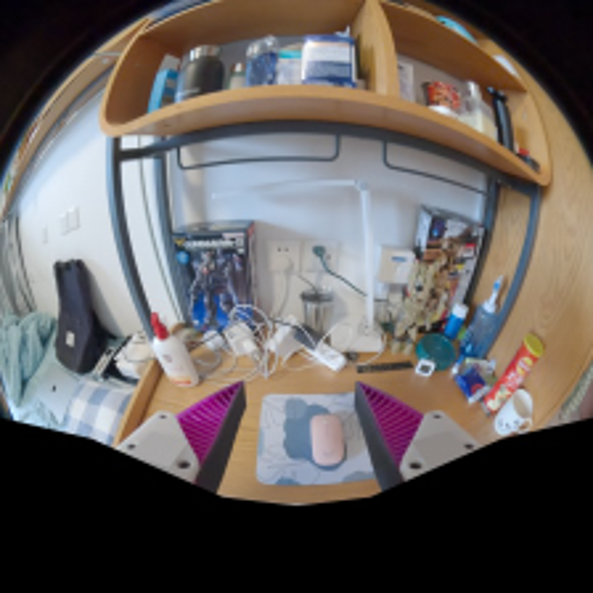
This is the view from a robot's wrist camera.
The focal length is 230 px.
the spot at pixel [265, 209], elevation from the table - 13 in
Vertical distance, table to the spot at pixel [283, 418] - 0 in
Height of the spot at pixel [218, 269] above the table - 8 in
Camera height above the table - 18 in
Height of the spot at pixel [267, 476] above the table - 0 in
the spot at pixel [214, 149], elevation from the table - 20 in
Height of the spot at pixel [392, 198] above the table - 15 in
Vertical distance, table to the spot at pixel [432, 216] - 14 in
